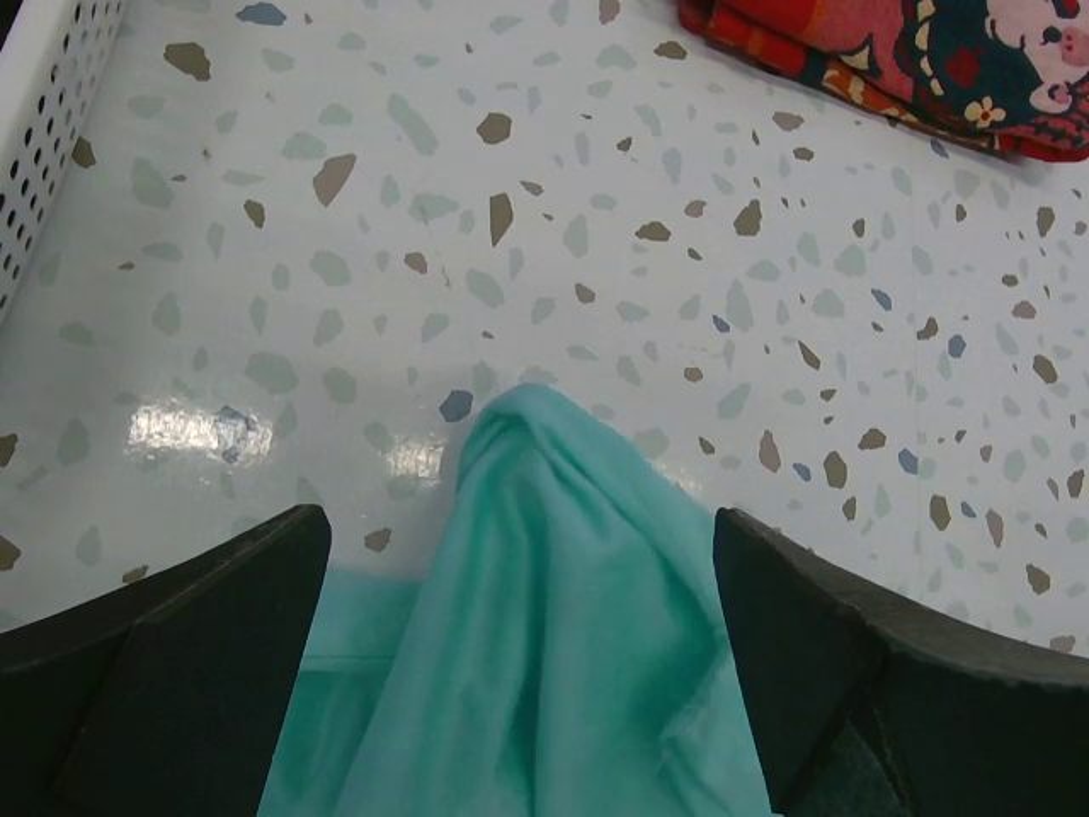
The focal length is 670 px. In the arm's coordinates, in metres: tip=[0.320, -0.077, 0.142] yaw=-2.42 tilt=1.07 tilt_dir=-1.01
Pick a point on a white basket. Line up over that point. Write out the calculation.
White basket: pixel (85, 33)
Where the gripper would land: (451, 534)
Offset right in the picture ≈ -0.132 m
Offset up in the picture ≈ 0.164 m
Picture right, in the arm's axes = (cos(yaw), sin(yaw)) = (cos(-2.42), sin(-2.42)) = (-0.751, -0.661)
Picture up, in the arm's axes = (-sin(yaw), cos(yaw)) = (0.661, -0.751)
Move = offset right × picture right + offset up × picture up = -0.132 × (-0.751, -0.661) + 0.164 × (0.661, -0.751) = (0.208, -0.036) m
New position = tip + move = (0.320, -0.077) + (0.208, -0.036) = (0.528, -0.113) m
Length of the move = √(0.208² + (-0.036)²) = 0.211 m
Already lined up (within 0.02 m)? 0.211 ≥ 0.02, so no
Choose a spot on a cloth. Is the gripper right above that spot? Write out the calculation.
Cloth: pixel (535, 719)
Where the gripper would land: (451, 534)
Offset right in the picture ≈ 0.032 m
Offset up in the picture ≈ -0.064 m
Picture right, in the arm's axes = (cos(yaw), sin(yaw)) = (cos(-2.42), sin(-2.42)) = (-0.751, -0.661)
Picture up, in the arm's axes = (-sin(yaw), cos(yaw)) = (0.661, -0.751)
Move = offset right × picture right + offset up × picture up = 0.032 × (-0.751, -0.661) + (-0.064) × (0.661, -0.751) = (-0.066, 0.027) m
New position = tip + move = (0.320, -0.077) + (-0.066, 0.027) = (0.254, -0.050) m
Length of the move = √((-0.066)² + 0.027²) = 0.071 m
Lined up (within 0.02 m)? 0.071 ≥ 0.02, so no
